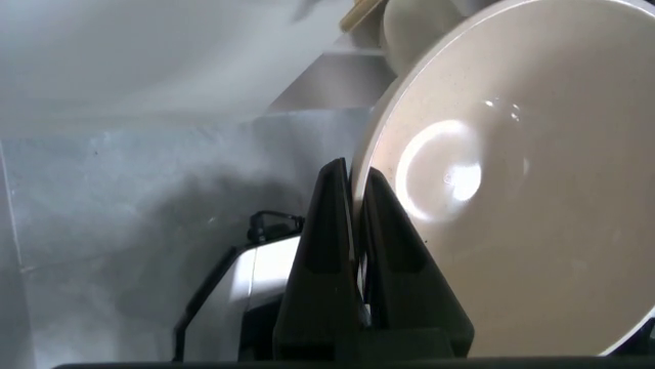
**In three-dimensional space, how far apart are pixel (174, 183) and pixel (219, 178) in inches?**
3.6

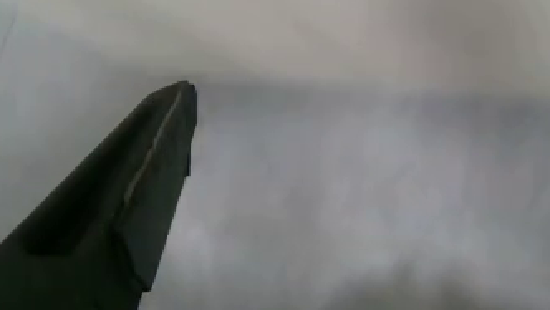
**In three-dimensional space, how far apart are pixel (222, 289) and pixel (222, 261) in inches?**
1.9

